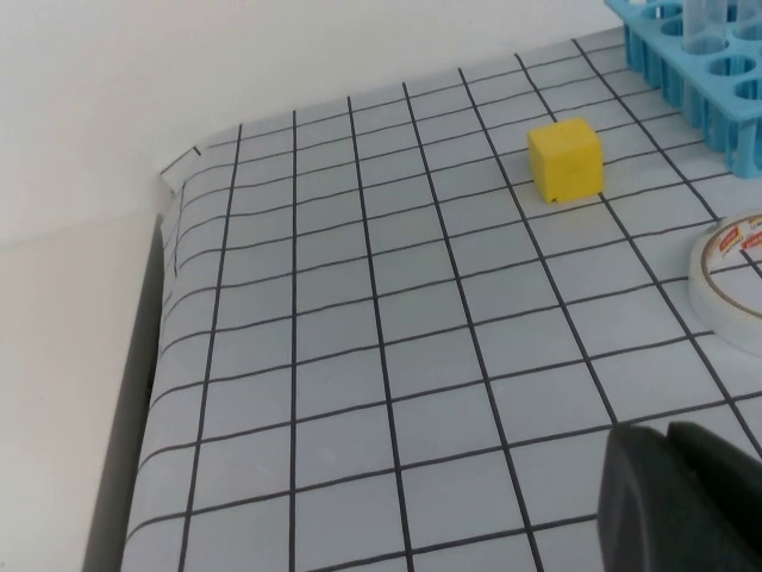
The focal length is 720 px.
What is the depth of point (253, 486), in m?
0.342
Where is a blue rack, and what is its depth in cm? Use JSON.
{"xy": [716, 88], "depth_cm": 42.2}
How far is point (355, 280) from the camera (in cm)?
45.0
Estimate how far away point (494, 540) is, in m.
0.295
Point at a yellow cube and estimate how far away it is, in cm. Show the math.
Position in the image: (564, 148)
Endpoints: (558, 123), (576, 198)
Size in the image = √((576 - 558)² + (198 - 123)²) = 77 px
Physical size ≈ 4.9 cm
Depth = focal length × physical size / size in the image = 720 × 4.9 / 77 = 45.8 cm
